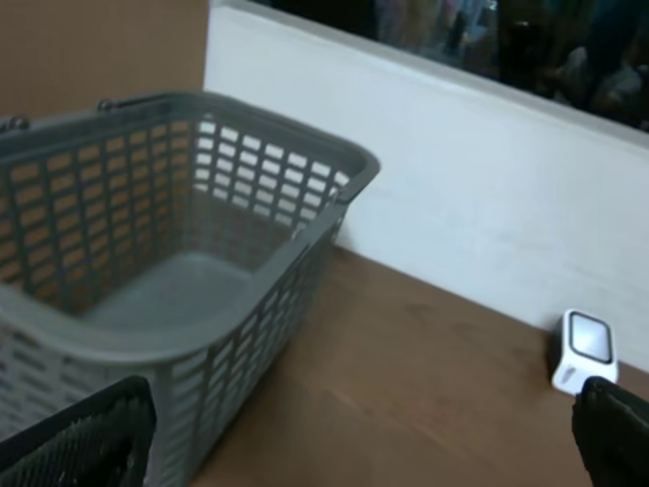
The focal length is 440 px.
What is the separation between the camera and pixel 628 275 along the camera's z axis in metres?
0.708

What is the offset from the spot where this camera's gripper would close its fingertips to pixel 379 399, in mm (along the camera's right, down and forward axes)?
(67, 176, 489)

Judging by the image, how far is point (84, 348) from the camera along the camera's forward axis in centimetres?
23.4

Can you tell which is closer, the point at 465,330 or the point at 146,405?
the point at 146,405

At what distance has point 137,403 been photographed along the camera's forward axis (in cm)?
9.2

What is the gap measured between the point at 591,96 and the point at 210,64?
0.665 m

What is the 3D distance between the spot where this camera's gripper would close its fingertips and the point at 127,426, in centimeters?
4.6

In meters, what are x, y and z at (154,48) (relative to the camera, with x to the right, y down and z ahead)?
(-0.267, -0.310, 0.718)

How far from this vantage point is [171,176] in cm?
62.6

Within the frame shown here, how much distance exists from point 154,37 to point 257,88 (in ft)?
0.594

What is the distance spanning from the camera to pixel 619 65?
641 mm

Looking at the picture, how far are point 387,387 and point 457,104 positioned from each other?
45.1cm

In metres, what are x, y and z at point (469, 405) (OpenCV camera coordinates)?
(0.206, 0.229, 0.604)

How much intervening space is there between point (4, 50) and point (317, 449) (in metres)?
0.576

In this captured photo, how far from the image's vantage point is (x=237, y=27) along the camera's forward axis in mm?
775

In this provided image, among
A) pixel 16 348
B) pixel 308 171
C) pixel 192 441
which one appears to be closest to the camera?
pixel 16 348

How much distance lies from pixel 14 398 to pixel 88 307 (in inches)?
9.03

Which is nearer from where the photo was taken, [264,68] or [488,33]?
[488,33]

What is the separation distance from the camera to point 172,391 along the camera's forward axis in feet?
0.948

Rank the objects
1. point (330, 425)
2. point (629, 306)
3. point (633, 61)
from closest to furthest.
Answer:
1. point (330, 425)
2. point (633, 61)
3. point (629, 306)

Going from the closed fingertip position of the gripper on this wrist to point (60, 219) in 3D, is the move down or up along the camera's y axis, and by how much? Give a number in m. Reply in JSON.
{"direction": "up", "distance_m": 0.058}

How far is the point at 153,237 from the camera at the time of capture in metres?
0.630

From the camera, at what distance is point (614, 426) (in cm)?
7.5

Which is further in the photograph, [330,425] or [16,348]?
[330,425]

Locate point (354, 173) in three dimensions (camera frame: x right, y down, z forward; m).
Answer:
(0.039, -0.087, 0.551)

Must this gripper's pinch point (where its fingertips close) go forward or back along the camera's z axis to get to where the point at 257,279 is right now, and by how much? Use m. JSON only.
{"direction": "forward", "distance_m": 0.213}

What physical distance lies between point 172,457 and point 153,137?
0.379 meters
